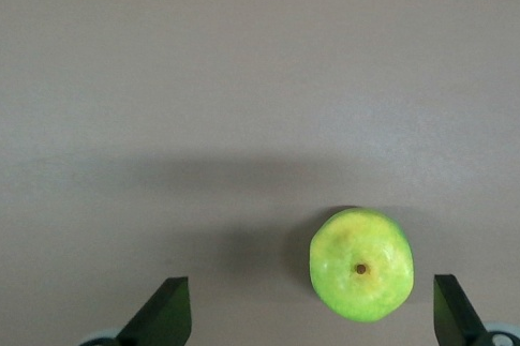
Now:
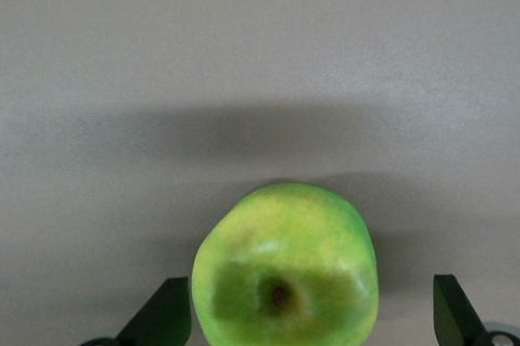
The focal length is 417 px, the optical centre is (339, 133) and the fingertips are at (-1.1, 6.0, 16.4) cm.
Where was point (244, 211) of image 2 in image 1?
[343, 220]
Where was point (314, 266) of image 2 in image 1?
[383, 251]
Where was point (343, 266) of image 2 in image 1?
[398, 253]
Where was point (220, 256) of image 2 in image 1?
[330, 243]
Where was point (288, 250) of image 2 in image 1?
[369, 242]
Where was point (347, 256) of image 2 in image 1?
[400, 248]
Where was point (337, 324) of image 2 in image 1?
[393, 285]
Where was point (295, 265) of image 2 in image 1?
[373, 250]
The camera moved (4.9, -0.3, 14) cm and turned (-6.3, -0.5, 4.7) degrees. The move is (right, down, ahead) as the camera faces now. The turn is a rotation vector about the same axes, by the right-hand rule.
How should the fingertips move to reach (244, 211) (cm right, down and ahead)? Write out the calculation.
Match in image 1: (343, 220)
Lens distortion: small
Corrected for the turn = (343, 220) rotated by (6.3, 0.5, -4.7) degrees = (352, 172)
Shift in x = 352 − 244 = 108 px
Pixels from centre = 352 − 339 = 13 px
Depth = (focal length × move right − pixels from centre × move ahead) ÷ shift = (417 × 4.9 − 13 × 14) ÷ 108 = (2043.3 − 182) ÷ 108 = 1861.3 ÷ 108 = 17.2 cm
Right of the camera = (x − centre x) × depth ÷ focal length = (244 − 339) × 17.2 ÷ 417 = -3.9 cm
Down from the camera = (y − centre y) × depth ÷ focal length = (211 − 133) × 17.2 ÷ 417 = 3.2 cm
From the fingertips = (right, down, depth) − fingertips = (-3.9, 3.2, 17.2) − (-1.1, 6.0, 16.4) = (-2.8, -2.8, 0.8) cm
If I closed now, would that point be between the fingertips? no
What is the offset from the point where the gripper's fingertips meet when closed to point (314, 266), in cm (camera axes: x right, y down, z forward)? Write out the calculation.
Match in image 1: (383, 251)
Lens distortion: small
Corrected for the turn = (383, 251) rotated by (6.3, 0.5, -4.7) degrees = (393, 199)
Shift in x = 393 − 314 = 79 px
Pixels from centre = 393 − 339 = 54 px
Depth = (focal length × move right − pixels from centre × move ahead) ÷ shift = (417 × 4.9 − 54 × 14) ÷ 79 = (2043.3 − 756) ÷ 79 = 1287.3 ÷ 79 = 16.3 cm
Right of the camera = (x − centre x) × depth ÷ focal length = (314 − 339) × 16.3 ÷ 417 = -1.0 cm
Down from the camera = (y − centre y) × depth ÷ focal length = (266 − 133) × 16.3 ÷ 417 = 5.2 cm
From the fingertips = (right, down, depth) − fingertips = (-1.0, 5.2, 16.3) − (-1.1, 6.0, 16.4) = (0.1, -0.8, -0.1) cm
If I closed now, would that point be between the fingertips? yes
